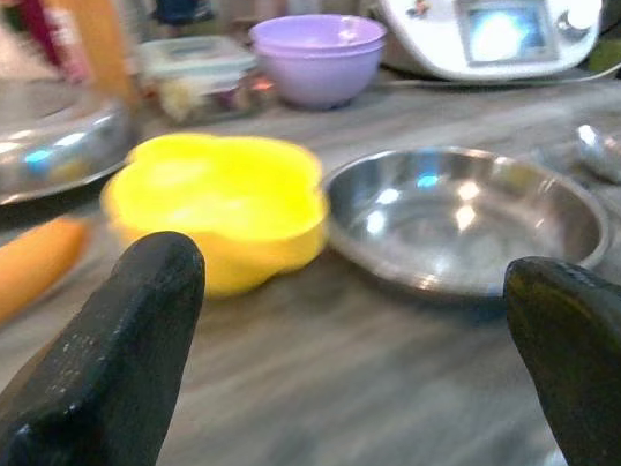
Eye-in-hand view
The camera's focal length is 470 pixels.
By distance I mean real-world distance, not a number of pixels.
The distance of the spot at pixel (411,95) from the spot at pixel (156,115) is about 0.270 m.
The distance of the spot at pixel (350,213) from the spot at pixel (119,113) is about 0.212 m.
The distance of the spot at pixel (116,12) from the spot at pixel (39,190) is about 0.195 m.
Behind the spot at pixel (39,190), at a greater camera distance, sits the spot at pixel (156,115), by 0.156 m.
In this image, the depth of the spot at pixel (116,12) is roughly 0.406 m.
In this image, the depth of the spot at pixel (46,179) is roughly 0.301 m.
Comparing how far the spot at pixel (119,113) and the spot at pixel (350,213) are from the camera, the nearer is the spot at pixel (350,213).
